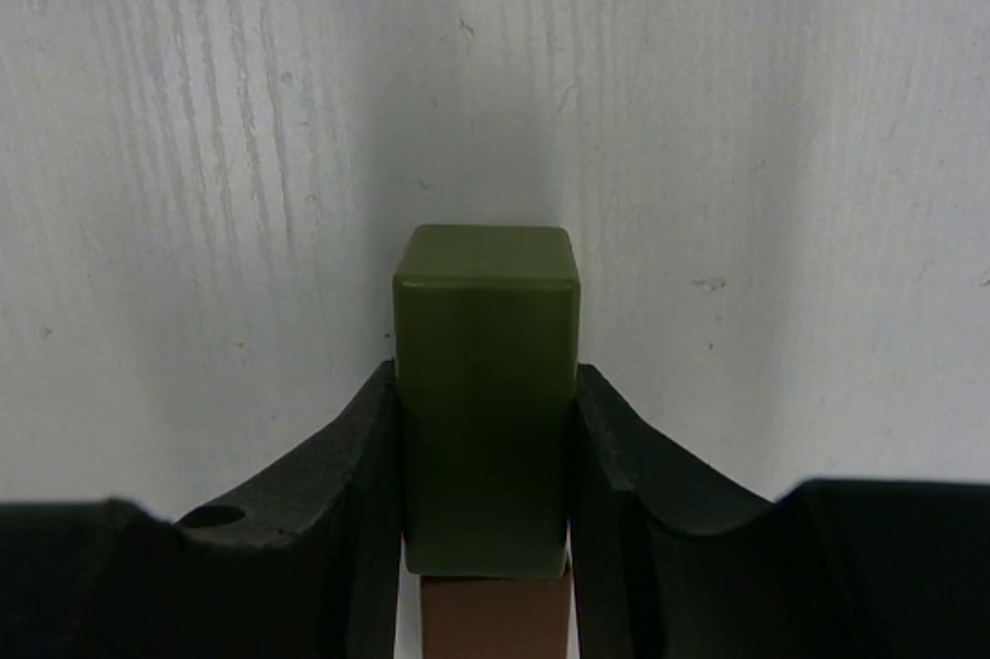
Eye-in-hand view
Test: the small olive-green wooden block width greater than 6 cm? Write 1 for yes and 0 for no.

0

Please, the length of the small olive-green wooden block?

6.4 cm

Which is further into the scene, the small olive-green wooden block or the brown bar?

the brown bar

